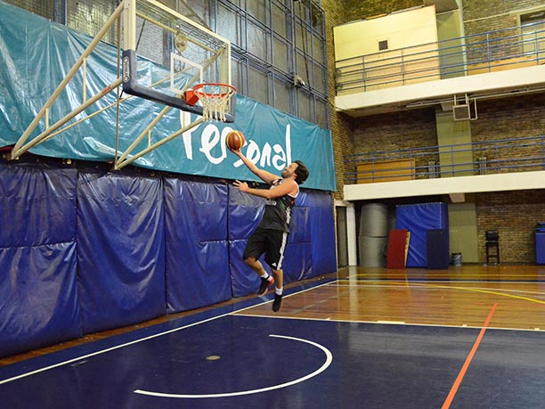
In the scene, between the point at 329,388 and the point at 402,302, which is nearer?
the point at 329,388

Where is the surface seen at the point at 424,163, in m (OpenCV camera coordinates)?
(4.60, -1.24, 13.84)

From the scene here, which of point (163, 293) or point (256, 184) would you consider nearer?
point (163, 293)

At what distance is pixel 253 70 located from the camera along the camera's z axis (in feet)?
32.2

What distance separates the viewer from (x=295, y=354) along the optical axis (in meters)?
4.46

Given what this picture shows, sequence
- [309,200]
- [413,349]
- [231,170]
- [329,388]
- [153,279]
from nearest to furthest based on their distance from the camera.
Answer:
[329,388] < [413,349] < [153,279] < [231,170] < [309,200]

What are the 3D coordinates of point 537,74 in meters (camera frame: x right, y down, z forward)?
(6.49, -3.18, 11.20)

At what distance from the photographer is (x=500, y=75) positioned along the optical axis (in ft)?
37.8

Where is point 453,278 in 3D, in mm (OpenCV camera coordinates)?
(3973, 1620, 10023)

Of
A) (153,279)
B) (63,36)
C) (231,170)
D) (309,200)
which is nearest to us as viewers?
(63,36)

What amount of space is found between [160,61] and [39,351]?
14.8ft

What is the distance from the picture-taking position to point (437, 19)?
13.4 m

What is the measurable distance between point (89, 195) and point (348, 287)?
548cm

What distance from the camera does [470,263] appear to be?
13.2m

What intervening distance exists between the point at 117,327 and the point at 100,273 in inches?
31.1

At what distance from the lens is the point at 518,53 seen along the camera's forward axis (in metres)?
12.8

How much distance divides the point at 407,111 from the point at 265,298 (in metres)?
8.80

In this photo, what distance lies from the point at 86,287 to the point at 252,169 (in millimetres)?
2646

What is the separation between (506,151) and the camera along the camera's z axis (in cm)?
1303

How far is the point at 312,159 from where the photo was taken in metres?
11.7

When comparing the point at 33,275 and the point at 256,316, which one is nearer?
the point at 33,275

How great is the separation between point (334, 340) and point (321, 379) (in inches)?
50.1

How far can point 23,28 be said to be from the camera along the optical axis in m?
5.07
